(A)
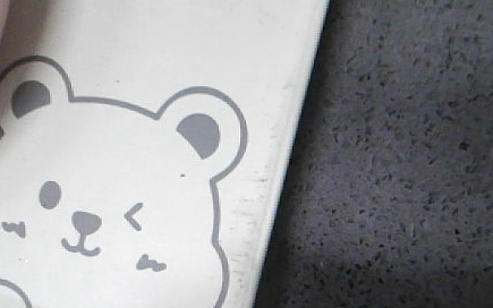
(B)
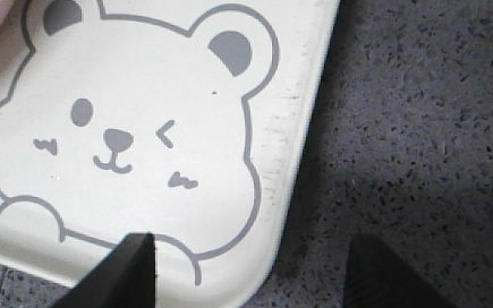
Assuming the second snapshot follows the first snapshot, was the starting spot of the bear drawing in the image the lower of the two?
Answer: yes
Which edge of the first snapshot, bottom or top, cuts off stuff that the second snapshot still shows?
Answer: bottom
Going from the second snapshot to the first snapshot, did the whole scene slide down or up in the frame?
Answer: down
